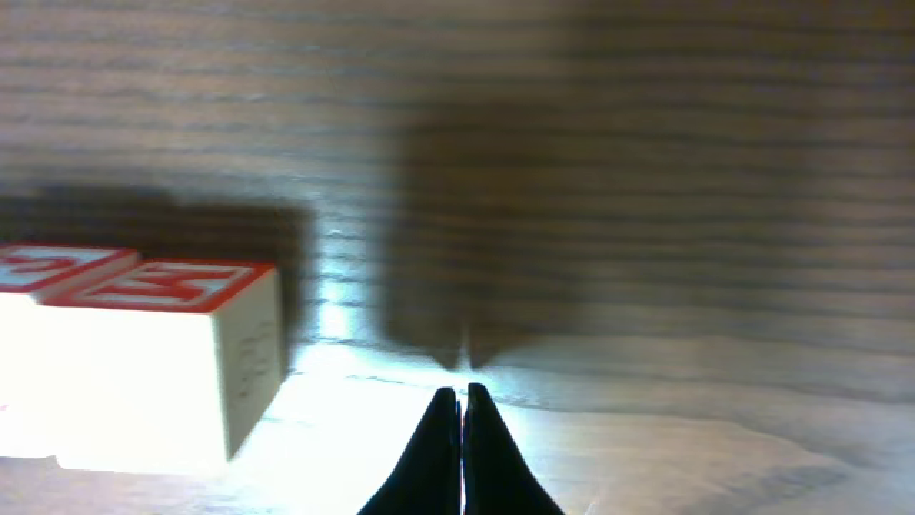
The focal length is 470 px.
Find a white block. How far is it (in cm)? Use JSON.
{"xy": [169, 372], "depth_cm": 7.8}
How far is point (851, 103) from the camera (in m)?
0.093
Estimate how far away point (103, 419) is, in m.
0.080
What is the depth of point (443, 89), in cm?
9.3
